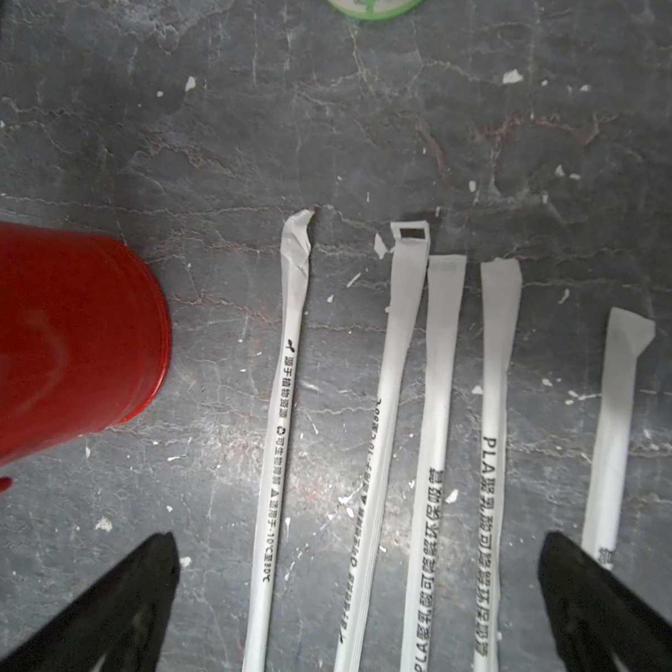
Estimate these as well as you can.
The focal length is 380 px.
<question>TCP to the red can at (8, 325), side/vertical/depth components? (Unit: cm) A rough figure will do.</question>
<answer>11cm left / 4cm up / 4cm forward.</answer>
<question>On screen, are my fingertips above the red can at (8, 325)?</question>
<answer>No.</answer>
